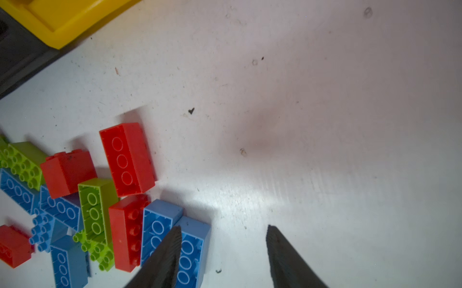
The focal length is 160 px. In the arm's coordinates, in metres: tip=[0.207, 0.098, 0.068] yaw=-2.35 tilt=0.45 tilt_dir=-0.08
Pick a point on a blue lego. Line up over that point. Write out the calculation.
Blue lego: at (68, 255)
Going straight down, the gripper lands at: (238, 192)
Error right in the picture ≈ -0.207 m
Error up in the picture ≈ -0.092 m
Picture right, in the arm's axes = (cos(yaw), sin(yaw)) = (cos(-2.35), sin(-2.35)) = (-0.703, -0.711)
Picture up, in the arm's axes = (-sin(yaw), cos(yaw)) = (0.711, -0.703)
Move = error right * picture right + error up * picture up = -0.207 * (-0.703, -0.711) + (-0.092) * (0.711, -0.703) = (0.080, 0.212) m
Target = tip + move = (0.207, 0.098) + (0.080, 0.212) = (0.287, 0.310) m
Distance to move = sqrt(0.080^2 + 0.212^2) = 0.227 m
Lined up before the move (within 0.02 m)? 0.227 >= 0.02, so no
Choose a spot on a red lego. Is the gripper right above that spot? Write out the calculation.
Red lego: at (125, 148)
Going straight down, the gripper lands at: (238, 192)
Error right in the picture ≈ -0.104 m
Error up in the picture ≈ 0.039 m
Picture right, in the arm's axes = (cos(yaw), sin(yaw)) = (cos(-2.35), sin(-2.35)) = (-0.703, -0.711)
Picture up, in the arm's axes = (-sin(yaw), cos(yaw)) = (0.711, -0.703)
Move = error right * picture right + error up * picture up = -0.104 * (-0.703, -0.711) + 0.039 * (0.711, -0.703) = (0.101, 0.047) m
Target = tip + move = (0.207, 0.098) + (0.101, 0.047) = (0.308, 0.145) m
Distance to move = sqrt(0.101^2 + 0.047^2) = 0.111 m
Lined up (within 0.02 m)? 0.111 >= 0.02, so no
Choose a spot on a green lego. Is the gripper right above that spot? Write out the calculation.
Green lego: at (31, 159)
Going straight down, the gripper lands at: (238, 192)
Error right in the picture ≈ -0.259 m
Error up in the picture ≈ 0.018 m
Picture right, in the arm's axes = (cos(yaw), sin(yaw)) = (cos(-2.35), sin(-2.35)) = (-0.703, -0.711)
Picture up, in the arm's axes = (-sin(yaw), cos(yaw)) = (0.711, -0.703)
Move = error right * picture right + error up * picture up = -0.259 * (-0.703, -0.711) + 0.018 * (0.711, -0.703) = (0.195, 0.171) m
Target = tip + move = (0.207, 0.098) + (0.195, 0.171) = (0.402, 0.269) m
Distance to move = sqrt(0.195^2 + 0.171^2) = 0.259 m
Lined up (within 0.02 m)? 0.259 >= 0.02, so no
